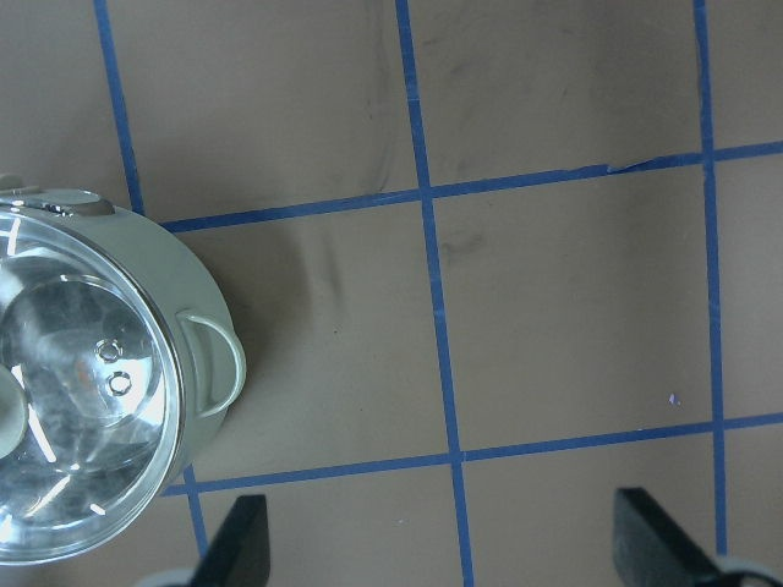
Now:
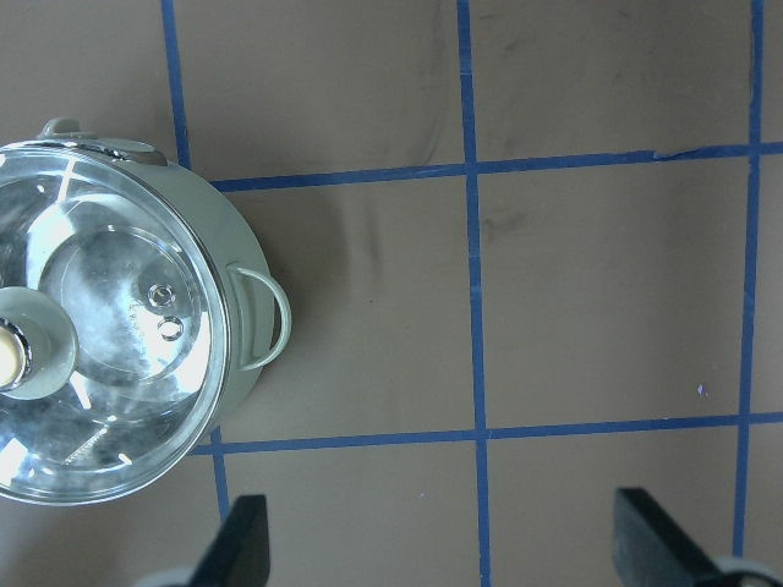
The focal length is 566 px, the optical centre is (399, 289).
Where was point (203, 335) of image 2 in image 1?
[160, 383]
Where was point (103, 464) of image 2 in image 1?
[68, 517]
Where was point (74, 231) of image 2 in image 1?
[24, 287]
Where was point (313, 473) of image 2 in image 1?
[290, 507]
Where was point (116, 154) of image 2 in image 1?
[58, 209]
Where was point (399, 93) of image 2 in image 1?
[348, 123]
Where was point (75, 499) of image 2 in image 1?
[40, 556]
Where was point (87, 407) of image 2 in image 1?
[49, 458]
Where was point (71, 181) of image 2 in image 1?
[17, 241]
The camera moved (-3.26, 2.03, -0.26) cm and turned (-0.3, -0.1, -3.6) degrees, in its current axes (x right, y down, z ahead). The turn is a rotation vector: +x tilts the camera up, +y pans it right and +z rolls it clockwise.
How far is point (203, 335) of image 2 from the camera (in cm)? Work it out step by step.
Same point in image 1: (160, 383)
Lens distortion: small
Without the rotation = (160, 383) rotated by (0.3, 0.1, 3.6) degrees = (156, 365)
Disparity in x = 156 − 203 = -47 px
Pixels from centre = 156 − 399 = -243 px
Depth = (focal length × move right − pixels from centre × move ahead) ÷ disparity = (566 × (-3.26) − (-243) × (-0.26)) ÷ (-47) = (-1845.16 − 63.18) ÷ (-47) = -1908.34 ÷ (-47) = 40.6 cm
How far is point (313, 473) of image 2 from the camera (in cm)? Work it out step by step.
Same point in image 1: (290, 507)
Lens distortion: small
Without the rotation = (290, 507) rotated by (0.3, 0.1, 3.6) degrees = (278, 496)
Disparity in x = 278 − 313 = -35 px
Pixels from centre = 278 − 399 = -121 px
Depth = (focal length × move right − pixels from centre × move ahead) ÷ disparity = (566 × (-3.26) − (-121) × (-0.26)) ÷ (-35) = (-1845.16 − 31.46) ÷ (-35) = -1876.62 ÷ (-35) = 53.6 cm
